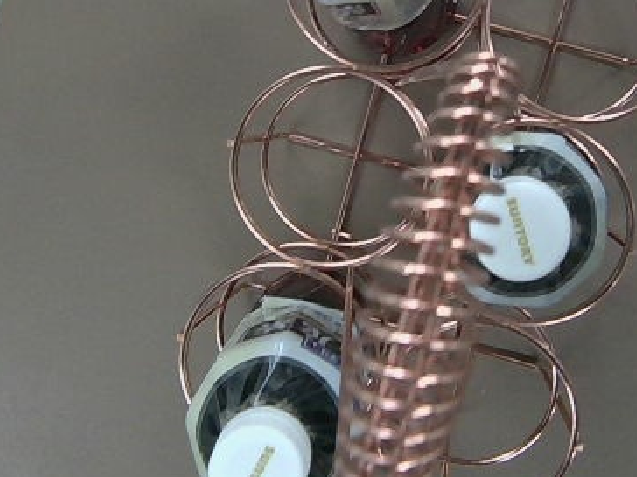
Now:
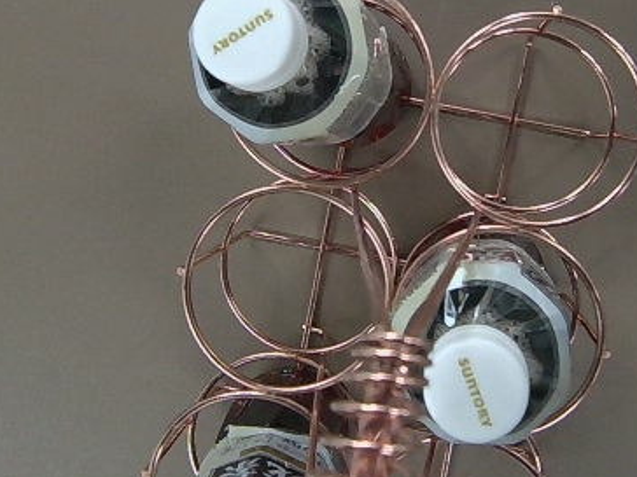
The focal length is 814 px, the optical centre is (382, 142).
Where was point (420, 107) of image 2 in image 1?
[464, 20]
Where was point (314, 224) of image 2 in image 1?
[351, 131]
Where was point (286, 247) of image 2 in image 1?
[322, 152]
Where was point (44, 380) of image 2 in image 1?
[77, 264]
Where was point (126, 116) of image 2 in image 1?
[177, 13]
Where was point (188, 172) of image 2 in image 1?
[232, 72]
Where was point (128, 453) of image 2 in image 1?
[153, 342]
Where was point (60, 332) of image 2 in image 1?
[96, 220]
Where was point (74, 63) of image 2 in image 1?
out of view
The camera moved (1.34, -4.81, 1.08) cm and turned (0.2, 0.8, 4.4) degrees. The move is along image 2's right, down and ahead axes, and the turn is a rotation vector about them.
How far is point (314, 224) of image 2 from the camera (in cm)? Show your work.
In image 1: (351, 131)
Lens distortion: small
With the camera's turn undone = (351, 131) rotated by (-0.2, -0.8, -4.4) degrees = (339, 137)
Disparity in y = 137 - 224 = -87 px
Pixels from centre = 137 - 142 = -5 px
Depth = (focal length * move down - pixels from centre * move ahead) / disparity = (814 * (-4.81) - (-5) * 1.08) / (-87) = (-3915.34 - (-5.4)) / (-87) = -3909.94 / (-87) = 44.9 cm
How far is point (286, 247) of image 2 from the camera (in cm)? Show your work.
In image 1: (322, 152)
Lens distortion: small
With the camera's turn undone = (322, 152) rotated by (-0.2, -0.8, -4.4) degrees = (312, 160)
Disparity in y = 160 - 247 = -87 px
Pixels from centre = 160 - 142 = 18 px
Depth = (focal length * move down - pixels from centre * move ahead) / disparity = (814 * (-4.81) - 18 * 1.08) / (-87) = (-3915.34 - 19.44) / (-87) = -3934.78 / (-87) = 45.2 cm
